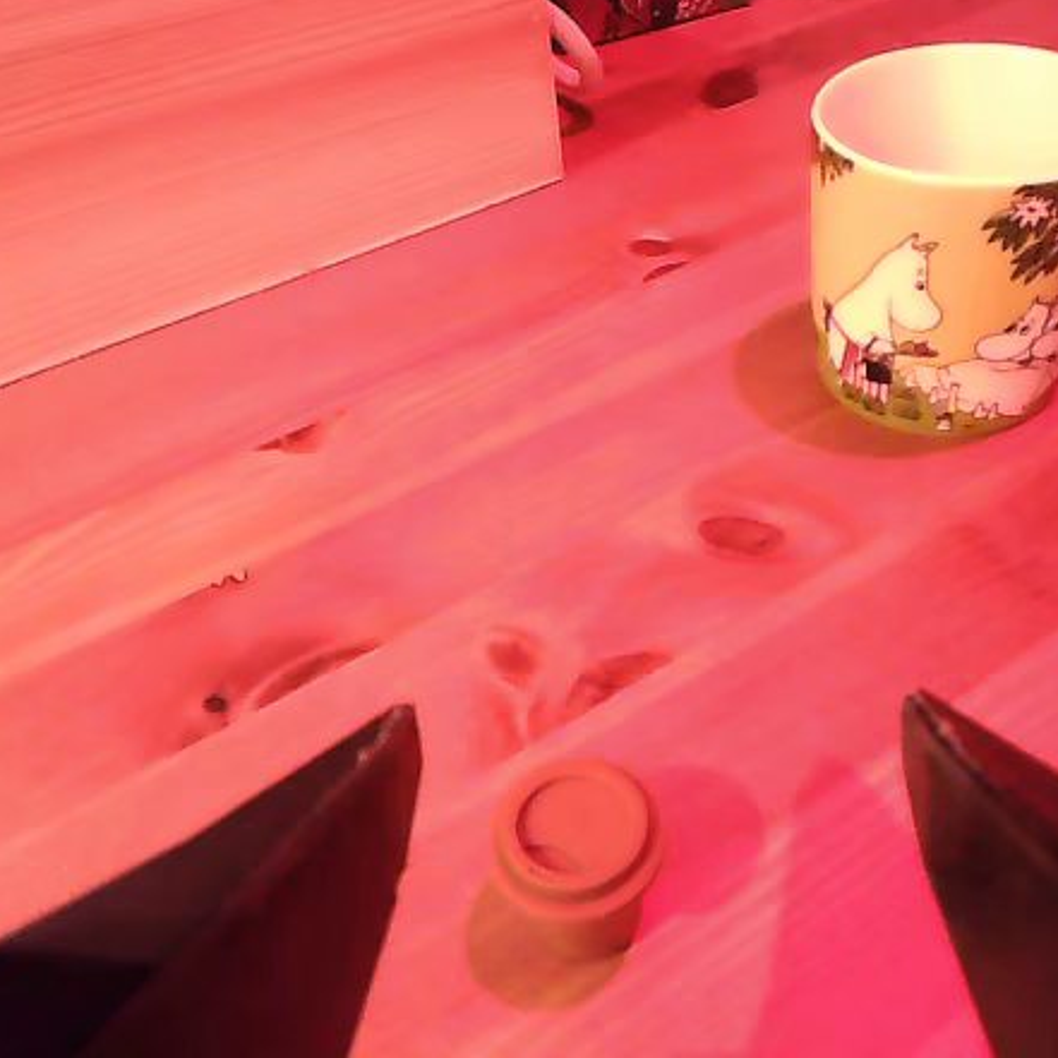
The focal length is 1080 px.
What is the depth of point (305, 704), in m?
0.25
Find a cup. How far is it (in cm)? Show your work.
Pixel: (975, 303)
Edges: (1023, 46), (1023, 418)
Apparent span = 418 - 46 = 372 px
Physical span ≈ 10.2 cm
Depth = focal length * physical span / apparent span = 1080 * 10.2 / 372 = 29.6 cm
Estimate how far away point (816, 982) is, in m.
0.20
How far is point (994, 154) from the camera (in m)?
0.31
